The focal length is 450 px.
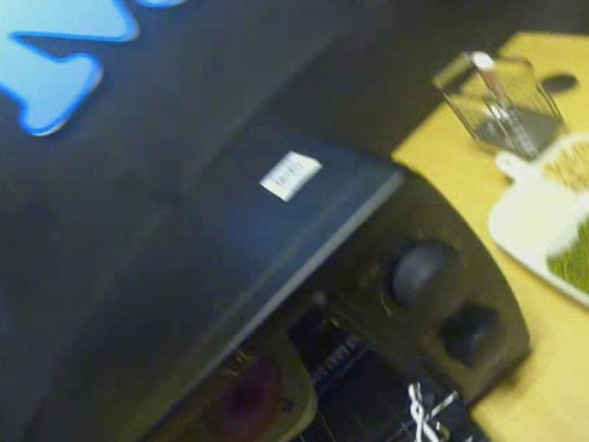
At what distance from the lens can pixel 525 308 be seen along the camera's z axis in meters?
0.29

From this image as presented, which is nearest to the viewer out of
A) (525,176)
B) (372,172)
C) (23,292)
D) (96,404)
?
(372,172)

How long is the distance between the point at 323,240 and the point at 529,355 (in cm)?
20.1

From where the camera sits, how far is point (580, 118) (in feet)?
1.24

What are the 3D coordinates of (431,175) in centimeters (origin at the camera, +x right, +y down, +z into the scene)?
(15.6, -6.6, 48.5)

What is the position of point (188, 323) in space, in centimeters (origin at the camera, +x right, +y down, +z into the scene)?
(-5.5, 6.0, 21.5)

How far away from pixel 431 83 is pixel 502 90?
8.66 inches

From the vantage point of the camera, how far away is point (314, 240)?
183 millimetres

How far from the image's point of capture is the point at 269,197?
0.25 meters

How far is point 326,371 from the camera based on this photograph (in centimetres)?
29.1

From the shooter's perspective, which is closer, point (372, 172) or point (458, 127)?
point (372, 172)

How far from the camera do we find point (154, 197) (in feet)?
1.57

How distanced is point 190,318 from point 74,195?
0.31 metres

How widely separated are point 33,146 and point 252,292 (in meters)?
0.37

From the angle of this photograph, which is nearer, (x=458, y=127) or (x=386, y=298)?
(x=386, y=298)

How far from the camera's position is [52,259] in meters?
0.45

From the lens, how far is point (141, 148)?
45.8 cm

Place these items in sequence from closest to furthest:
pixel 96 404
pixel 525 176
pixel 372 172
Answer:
pixel 372 172 → pixel 96 404 → pixel 525 176

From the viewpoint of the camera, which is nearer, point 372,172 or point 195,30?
point 372,172

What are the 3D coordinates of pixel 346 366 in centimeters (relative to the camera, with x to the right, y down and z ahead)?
(3.9, 11.3, 28.8)

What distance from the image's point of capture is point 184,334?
21.0cm

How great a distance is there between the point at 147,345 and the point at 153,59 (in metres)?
0.36

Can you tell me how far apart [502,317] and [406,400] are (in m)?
0.08
